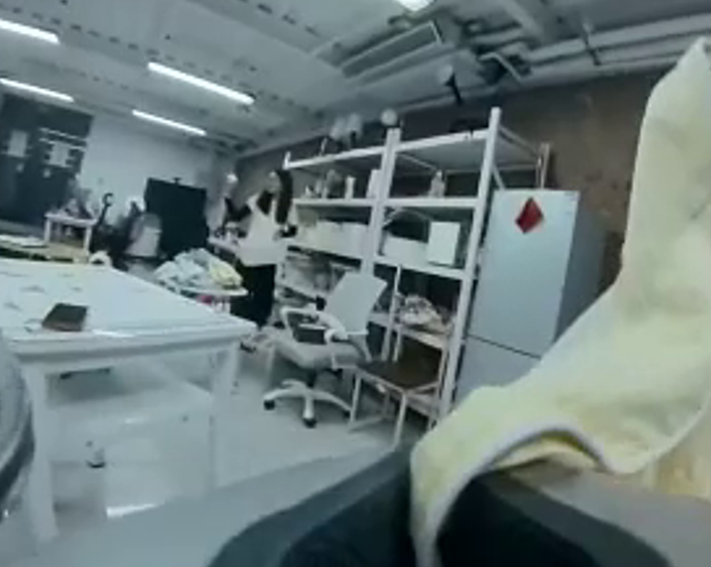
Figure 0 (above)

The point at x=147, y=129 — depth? That's 5.31 meters.
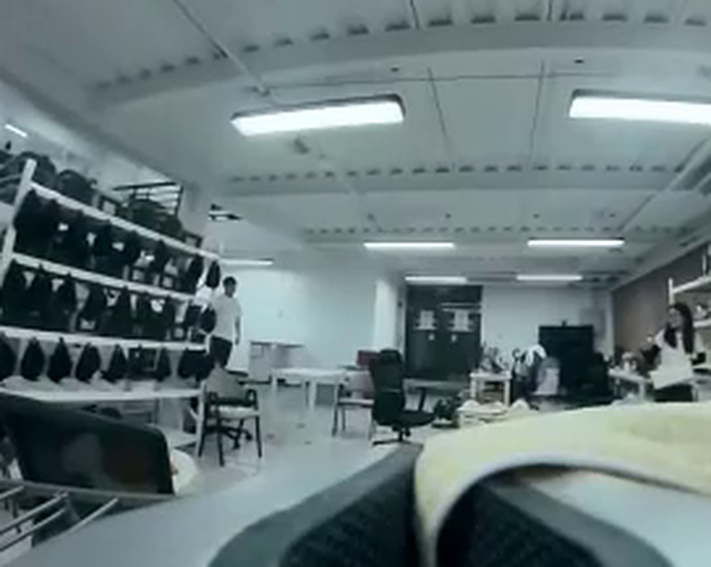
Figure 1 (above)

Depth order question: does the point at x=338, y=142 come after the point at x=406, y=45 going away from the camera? Yes
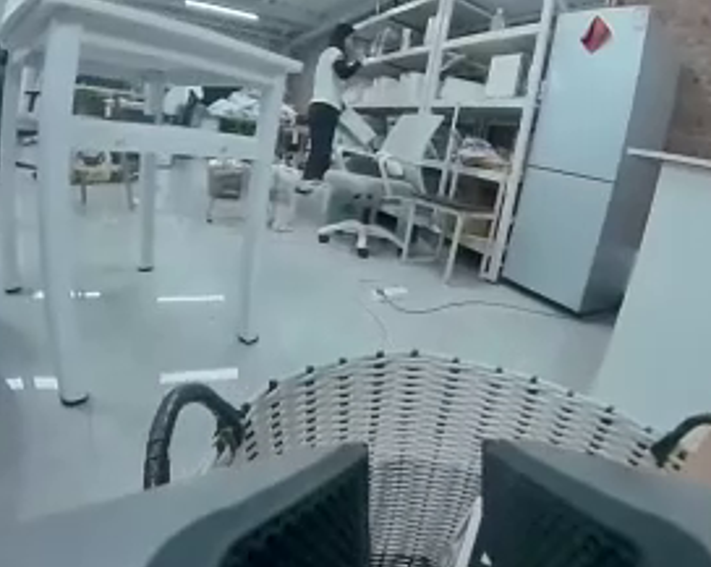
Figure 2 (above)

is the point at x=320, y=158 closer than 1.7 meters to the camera No
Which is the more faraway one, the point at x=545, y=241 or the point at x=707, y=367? Looks like the point at x=545, y=241.
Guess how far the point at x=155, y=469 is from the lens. The camera is 0.16 meters from the point at x=155, y=469.
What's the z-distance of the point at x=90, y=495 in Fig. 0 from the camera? That's 1.28 meters.
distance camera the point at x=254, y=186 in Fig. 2 About 1.01 meters.
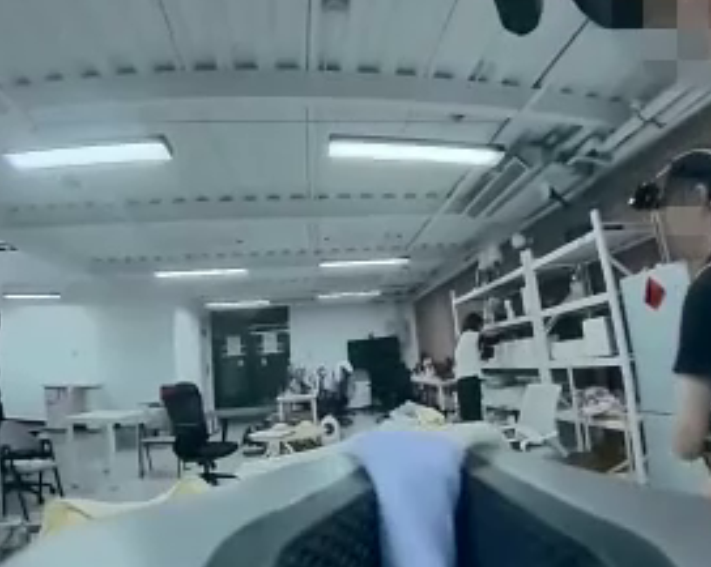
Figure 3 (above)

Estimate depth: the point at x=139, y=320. I'd estimate 5.23 meters.
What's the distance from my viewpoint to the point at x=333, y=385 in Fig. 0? The point at x=333, y=385 in Fig. 0 sits about 2.92 meters away.
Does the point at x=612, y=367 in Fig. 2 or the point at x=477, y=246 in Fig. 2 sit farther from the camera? The point at x=477, y=246 in Fig. 2 is the farther one.
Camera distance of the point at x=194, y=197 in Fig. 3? Around 3.96 meters.
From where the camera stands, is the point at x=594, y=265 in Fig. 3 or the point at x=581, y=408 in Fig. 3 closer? The point at x=581, y=408 in Fig. 3 is closer to the camera.
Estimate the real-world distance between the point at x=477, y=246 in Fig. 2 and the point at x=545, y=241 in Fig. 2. The distance is about 0.46 meters.
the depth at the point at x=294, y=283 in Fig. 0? It's roughly 4.02 meters from the lens.
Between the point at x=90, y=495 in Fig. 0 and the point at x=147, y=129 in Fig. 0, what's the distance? The distance is about 5.43 meters.
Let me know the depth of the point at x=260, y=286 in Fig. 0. Looks like 3.21 meters.
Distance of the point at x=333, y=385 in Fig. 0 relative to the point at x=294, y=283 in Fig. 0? It comes to 1.40 meters.
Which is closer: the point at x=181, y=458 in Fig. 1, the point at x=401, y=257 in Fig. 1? It's the point at x=181, y=458 in Fig. 1.
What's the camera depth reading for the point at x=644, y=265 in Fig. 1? Looks like 4.54 meters.
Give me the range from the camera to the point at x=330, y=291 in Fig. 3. Its depth is about 5.68 meters.
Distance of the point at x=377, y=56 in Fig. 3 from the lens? I'd estimate 2.11 meters.
